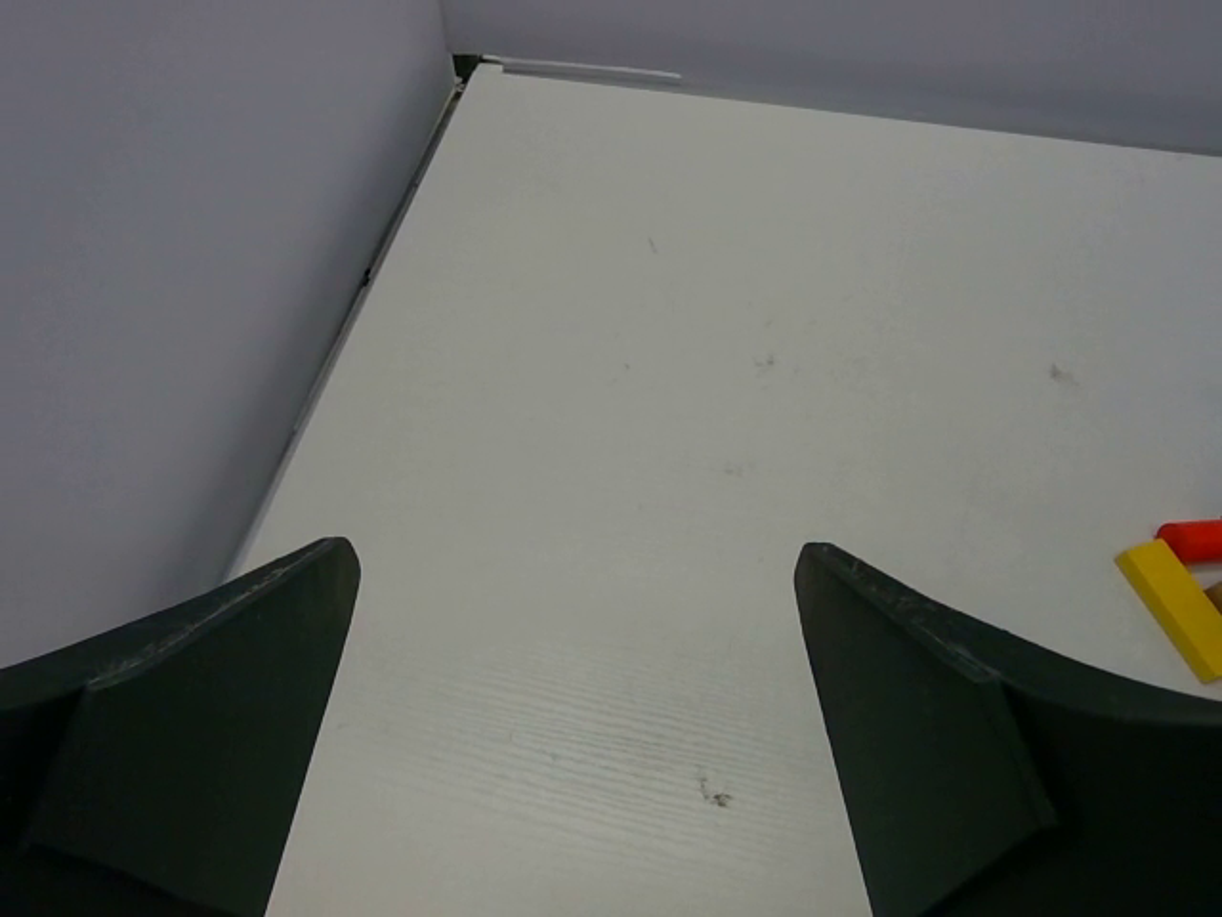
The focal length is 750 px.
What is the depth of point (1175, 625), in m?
0.393
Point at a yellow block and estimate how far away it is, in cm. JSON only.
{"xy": [1165, 583], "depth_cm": 40.3}
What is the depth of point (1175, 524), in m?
0.413
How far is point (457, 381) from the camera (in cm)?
49.5
